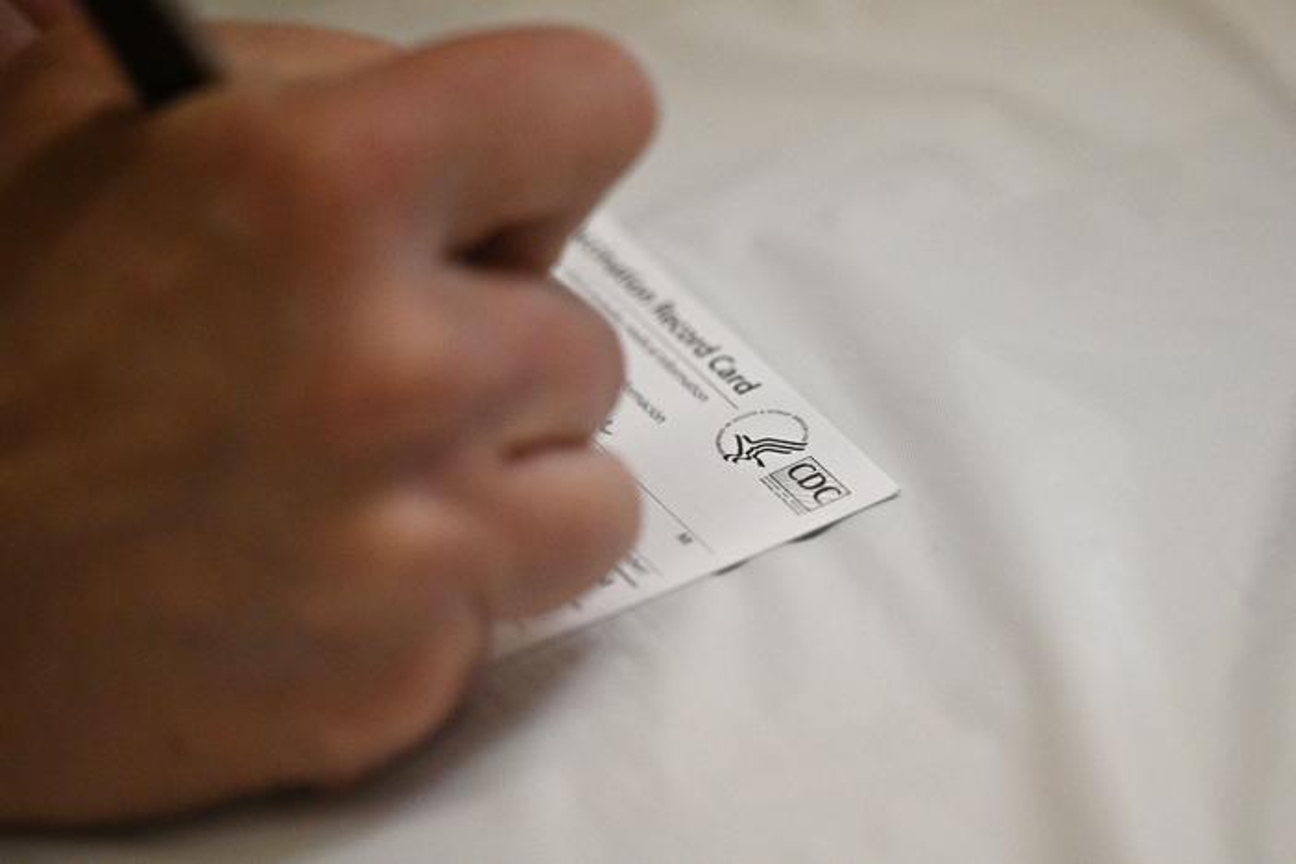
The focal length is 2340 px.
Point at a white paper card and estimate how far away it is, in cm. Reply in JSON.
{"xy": [698, 440], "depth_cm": 34.9}
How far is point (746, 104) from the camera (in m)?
0.420
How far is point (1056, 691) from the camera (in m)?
0.309
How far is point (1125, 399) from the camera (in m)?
0.351
